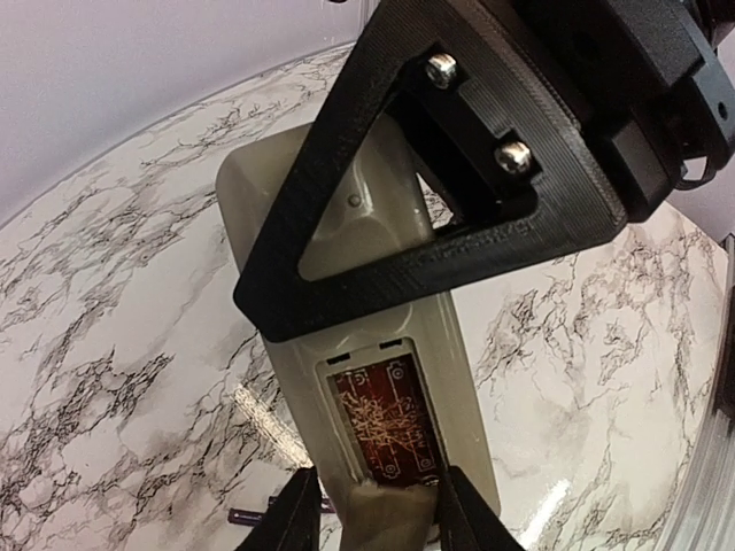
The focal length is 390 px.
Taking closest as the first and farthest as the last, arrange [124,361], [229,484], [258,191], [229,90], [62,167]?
1. [258,191]
2. [229,484]
3. [124,361]
4. [62,167]
5. [229,90]

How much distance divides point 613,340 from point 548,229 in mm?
302

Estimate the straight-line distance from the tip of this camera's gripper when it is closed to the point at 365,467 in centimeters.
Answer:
0.6

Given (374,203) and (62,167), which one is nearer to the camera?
(374,203)

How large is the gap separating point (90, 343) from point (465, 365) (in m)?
0.312

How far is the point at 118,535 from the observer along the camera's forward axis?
18.6cm

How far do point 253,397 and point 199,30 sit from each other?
491 mm

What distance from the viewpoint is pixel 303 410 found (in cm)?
9.3

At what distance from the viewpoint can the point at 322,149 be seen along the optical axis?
0.071 metres

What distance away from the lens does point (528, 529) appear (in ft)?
0.696

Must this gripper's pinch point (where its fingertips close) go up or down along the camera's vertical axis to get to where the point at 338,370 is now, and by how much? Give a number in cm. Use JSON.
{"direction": "up", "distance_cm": 3.3}

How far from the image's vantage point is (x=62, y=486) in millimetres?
196

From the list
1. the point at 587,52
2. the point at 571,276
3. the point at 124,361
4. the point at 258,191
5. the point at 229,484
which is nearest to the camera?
the point at 587,52

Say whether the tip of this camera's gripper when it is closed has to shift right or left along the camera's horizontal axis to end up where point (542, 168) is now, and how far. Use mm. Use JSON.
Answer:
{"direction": "right", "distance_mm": 29}

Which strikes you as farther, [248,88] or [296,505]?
[248,88]

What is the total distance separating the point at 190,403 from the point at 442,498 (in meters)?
0.223

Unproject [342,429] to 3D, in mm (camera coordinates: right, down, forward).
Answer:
(-8, 37, 93)

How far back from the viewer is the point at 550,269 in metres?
0.340

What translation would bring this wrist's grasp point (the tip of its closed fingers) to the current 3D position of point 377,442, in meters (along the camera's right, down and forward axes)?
(0.000, -0.012, 0.002)

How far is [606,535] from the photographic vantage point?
206 millimetres

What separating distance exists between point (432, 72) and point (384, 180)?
2.7cm

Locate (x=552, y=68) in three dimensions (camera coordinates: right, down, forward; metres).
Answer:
(0.033, -0.040, 0.059)

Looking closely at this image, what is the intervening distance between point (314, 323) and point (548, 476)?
0.242m

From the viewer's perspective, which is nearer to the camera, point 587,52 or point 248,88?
point 587,52

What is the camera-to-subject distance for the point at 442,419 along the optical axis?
0.300 ft

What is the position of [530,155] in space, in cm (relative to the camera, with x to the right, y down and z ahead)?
(2.8, -2.3, 6.3)

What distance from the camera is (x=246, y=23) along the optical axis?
0.470m
